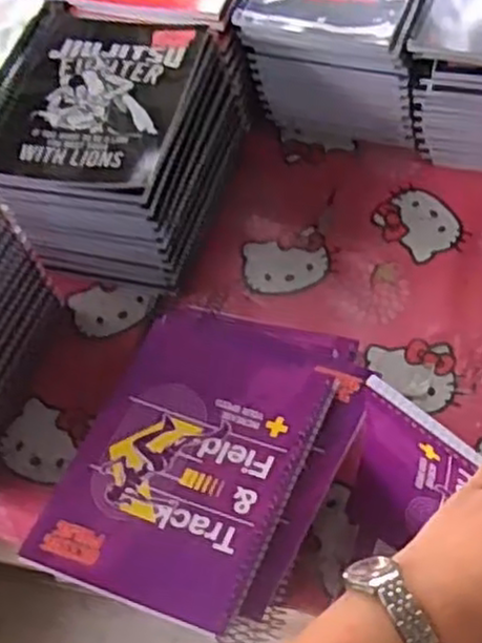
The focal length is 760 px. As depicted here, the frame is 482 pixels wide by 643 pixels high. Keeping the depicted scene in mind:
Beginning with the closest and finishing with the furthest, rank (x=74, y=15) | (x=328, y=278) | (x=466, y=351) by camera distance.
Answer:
(x=466, y=351)
(x=328, y=278)
(x=74, y=15)

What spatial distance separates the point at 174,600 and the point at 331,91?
0.525m

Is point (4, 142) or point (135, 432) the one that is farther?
point (4, 142)

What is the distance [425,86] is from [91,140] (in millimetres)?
299

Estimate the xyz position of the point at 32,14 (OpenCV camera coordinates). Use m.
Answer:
(-0.187, -0.276, 0.789)

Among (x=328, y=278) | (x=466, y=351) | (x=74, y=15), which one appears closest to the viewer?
(x=466, y=351)

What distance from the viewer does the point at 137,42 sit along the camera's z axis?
740 mm

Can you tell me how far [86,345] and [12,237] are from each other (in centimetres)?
11.2

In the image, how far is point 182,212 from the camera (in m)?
0.698

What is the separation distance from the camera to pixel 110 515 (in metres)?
0.504

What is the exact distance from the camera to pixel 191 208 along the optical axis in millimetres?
717

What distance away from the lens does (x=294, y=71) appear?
788mm

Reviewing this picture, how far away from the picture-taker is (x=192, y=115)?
69.7 centimetres

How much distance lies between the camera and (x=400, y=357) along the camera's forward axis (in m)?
0.637

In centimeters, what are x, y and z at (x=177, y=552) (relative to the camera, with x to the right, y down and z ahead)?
(-4.2, 15.0, 48.6)

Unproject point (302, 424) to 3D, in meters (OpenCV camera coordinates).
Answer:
(0.043, 0.072, 0.527)

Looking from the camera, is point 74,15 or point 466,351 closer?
point 466,351

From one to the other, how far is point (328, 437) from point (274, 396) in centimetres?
4.9

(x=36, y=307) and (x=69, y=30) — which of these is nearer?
(x=36, y=307)

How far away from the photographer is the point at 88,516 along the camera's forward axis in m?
0.504

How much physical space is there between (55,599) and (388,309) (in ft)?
2.850

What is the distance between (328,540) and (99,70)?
0.452 m

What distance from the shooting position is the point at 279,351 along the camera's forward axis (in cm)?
56.7
